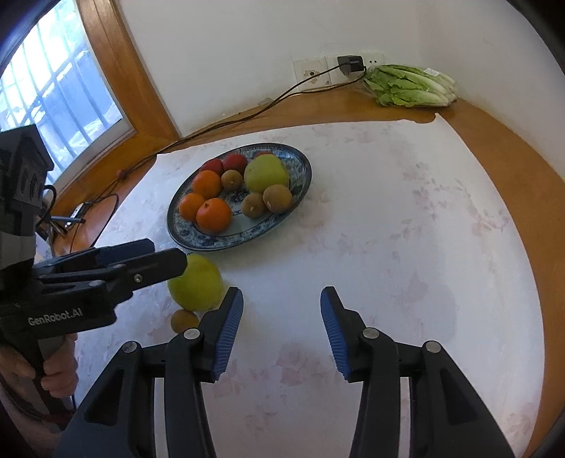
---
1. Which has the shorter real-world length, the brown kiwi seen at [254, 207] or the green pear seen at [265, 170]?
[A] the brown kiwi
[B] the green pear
[A]
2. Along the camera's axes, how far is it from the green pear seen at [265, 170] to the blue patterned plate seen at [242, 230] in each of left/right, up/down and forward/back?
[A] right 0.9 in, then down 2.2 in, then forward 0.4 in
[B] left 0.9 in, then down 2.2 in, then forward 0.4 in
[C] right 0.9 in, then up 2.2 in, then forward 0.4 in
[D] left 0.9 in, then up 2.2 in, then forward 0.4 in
[B]
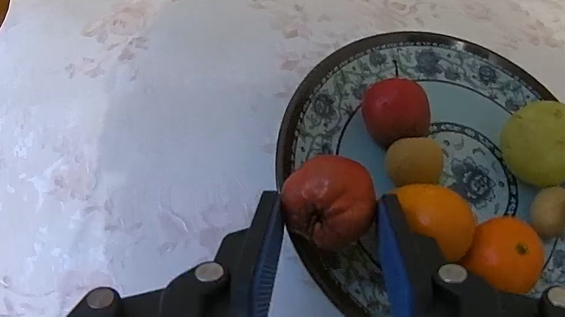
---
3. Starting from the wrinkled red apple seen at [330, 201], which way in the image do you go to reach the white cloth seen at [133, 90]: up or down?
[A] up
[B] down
[A]
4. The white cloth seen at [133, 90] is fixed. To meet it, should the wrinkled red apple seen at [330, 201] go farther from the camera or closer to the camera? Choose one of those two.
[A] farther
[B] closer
[A]
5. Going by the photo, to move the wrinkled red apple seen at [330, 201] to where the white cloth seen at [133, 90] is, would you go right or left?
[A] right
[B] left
[B]
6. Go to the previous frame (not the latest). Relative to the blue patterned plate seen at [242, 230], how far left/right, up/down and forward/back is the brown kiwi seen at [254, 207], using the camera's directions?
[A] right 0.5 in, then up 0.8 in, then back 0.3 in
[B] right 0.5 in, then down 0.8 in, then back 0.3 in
[A]
